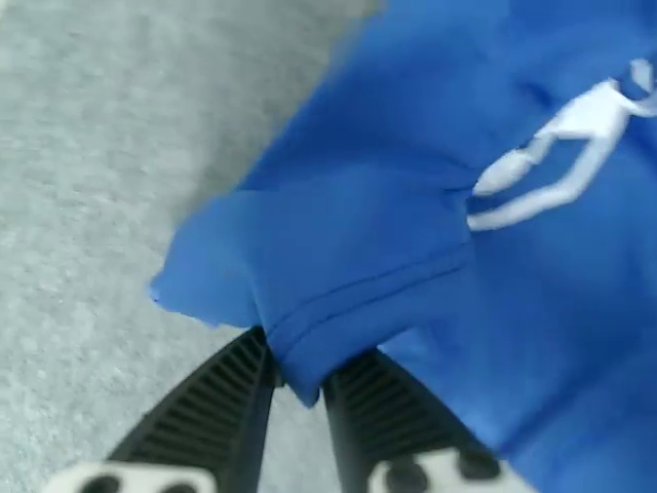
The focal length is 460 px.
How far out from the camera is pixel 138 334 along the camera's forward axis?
10.49 inches

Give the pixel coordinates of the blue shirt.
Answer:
[411, 227]

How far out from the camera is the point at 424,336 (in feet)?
0.60

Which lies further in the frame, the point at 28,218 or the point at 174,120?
the point at 28,218

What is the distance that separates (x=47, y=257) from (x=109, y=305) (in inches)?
1.89

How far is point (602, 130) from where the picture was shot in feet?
0.60

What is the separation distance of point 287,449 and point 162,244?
0.13 m

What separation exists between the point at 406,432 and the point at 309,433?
178mm

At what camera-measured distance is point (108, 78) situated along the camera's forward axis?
0.24 metres

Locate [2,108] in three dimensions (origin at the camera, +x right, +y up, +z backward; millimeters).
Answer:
(-186, 79, -265)

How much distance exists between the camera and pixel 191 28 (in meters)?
0.23

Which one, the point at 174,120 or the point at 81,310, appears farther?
the point at 81,310

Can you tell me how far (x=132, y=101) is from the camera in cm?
24.2

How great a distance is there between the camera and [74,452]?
0.966ft

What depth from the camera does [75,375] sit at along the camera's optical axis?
0.28m

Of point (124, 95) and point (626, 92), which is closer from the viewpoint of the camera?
point (626, 92)

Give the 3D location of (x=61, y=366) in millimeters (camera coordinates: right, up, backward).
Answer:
(-163, -73, -285)

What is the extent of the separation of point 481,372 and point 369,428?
0.351 ft
